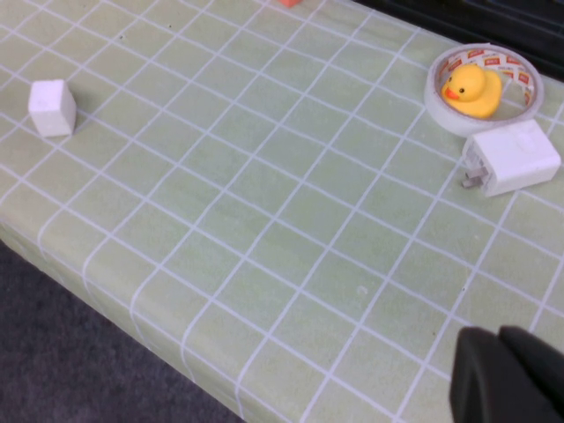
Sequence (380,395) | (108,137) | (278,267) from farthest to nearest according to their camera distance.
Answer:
(108,137) > (278,267) > (380,395)

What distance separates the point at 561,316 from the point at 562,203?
91 millimetres

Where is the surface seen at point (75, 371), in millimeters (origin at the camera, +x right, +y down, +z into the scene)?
(-420, 304, 1105)

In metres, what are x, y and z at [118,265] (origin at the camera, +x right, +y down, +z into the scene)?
(-0.119, 0.031, 0.394)

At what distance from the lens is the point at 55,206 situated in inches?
16.54

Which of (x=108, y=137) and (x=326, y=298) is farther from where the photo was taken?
(x=108, y=137)

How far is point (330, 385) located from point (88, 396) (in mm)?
877

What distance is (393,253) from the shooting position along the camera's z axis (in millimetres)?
389

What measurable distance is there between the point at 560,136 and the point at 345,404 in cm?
27.9

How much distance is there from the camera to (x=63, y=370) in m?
1.11

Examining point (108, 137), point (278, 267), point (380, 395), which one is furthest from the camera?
point (108, 137)

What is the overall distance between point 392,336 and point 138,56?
1.105 feet

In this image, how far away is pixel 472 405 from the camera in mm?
103

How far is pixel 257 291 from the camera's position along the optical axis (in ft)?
1.24

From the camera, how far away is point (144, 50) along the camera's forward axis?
19.67 inches

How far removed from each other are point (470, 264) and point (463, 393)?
0.948 feet

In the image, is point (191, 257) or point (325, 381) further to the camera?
point (191, 257)

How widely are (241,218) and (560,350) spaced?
0.24 m

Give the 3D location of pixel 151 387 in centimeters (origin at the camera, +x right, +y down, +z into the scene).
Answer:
(-26.0, 33.1, 108.4)

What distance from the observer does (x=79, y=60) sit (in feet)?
1.63

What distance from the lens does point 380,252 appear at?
1.279ft

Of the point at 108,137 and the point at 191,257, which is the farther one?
the point at 108,137

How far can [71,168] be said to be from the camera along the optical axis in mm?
437
